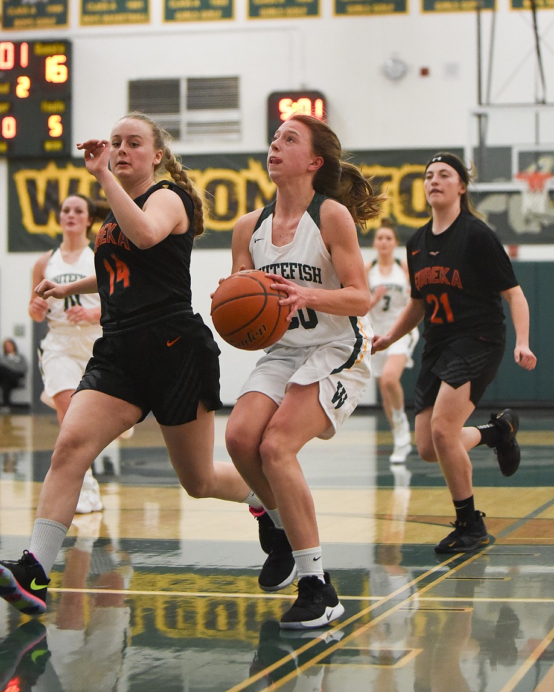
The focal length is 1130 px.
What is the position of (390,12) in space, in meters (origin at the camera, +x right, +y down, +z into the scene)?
(1.78, -5.23, 17.54)

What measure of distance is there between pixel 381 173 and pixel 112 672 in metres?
14.9

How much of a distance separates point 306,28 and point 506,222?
4.41 m

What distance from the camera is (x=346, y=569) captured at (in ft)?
16.2

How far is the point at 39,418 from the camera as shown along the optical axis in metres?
16.4

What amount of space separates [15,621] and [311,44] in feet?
49.0

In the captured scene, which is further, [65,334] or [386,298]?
[386,298]

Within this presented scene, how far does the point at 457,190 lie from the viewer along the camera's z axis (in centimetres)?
565

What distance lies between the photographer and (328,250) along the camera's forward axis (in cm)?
423

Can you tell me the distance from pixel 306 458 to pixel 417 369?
305 inches

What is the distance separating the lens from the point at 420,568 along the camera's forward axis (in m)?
4.97

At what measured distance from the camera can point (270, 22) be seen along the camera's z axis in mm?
17834

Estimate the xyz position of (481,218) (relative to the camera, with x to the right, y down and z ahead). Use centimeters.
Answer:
(111, -69, 607)

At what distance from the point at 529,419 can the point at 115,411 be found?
11.9 m

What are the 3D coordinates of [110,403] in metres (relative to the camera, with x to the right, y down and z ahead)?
(-0.61, 0.21, 4.10)

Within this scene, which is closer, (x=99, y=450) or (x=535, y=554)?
(x=99, y=450)

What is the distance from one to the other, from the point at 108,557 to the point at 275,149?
2.15 m

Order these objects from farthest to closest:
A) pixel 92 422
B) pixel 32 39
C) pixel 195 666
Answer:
pixel 32 39 → pixel 92 422 → pixel 195 666

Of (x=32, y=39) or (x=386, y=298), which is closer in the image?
(x=386, y=298)

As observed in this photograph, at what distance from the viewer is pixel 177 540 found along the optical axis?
19.0 ft

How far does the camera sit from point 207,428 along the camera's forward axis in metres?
4.27

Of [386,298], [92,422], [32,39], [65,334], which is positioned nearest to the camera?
[92,422]

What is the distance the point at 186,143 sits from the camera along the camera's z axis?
18187 millimetres
